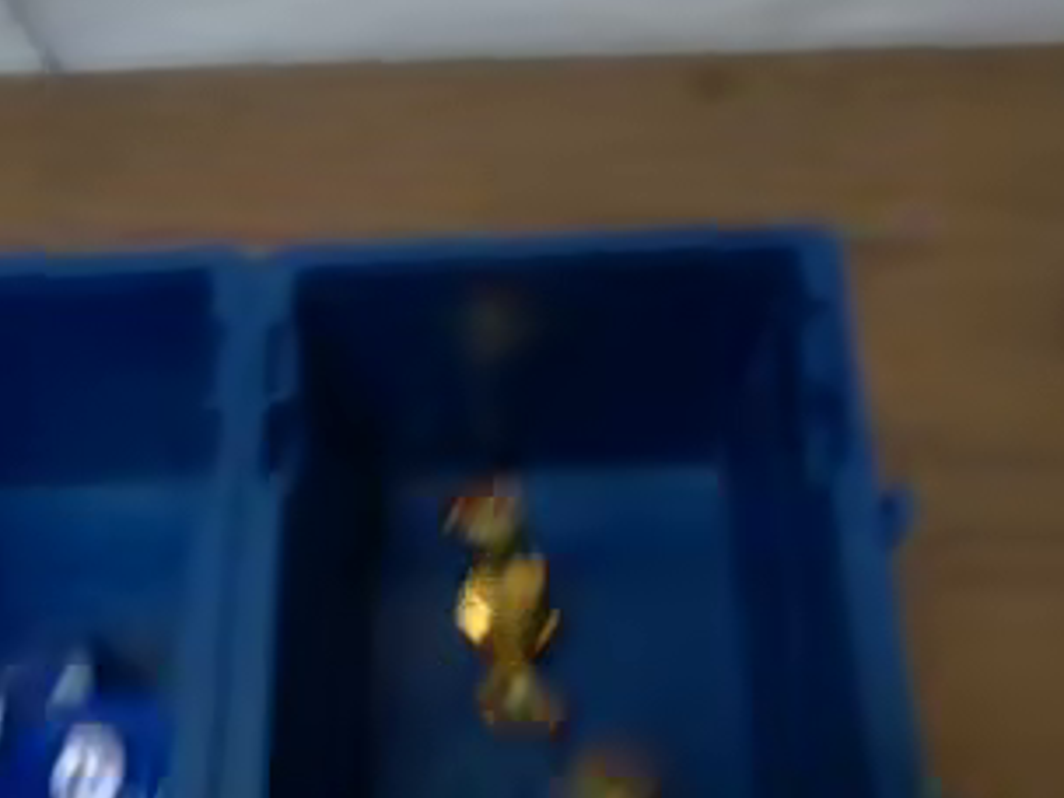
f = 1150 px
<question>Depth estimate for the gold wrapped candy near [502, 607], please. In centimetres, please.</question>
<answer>About 24.9 cm.</answer>
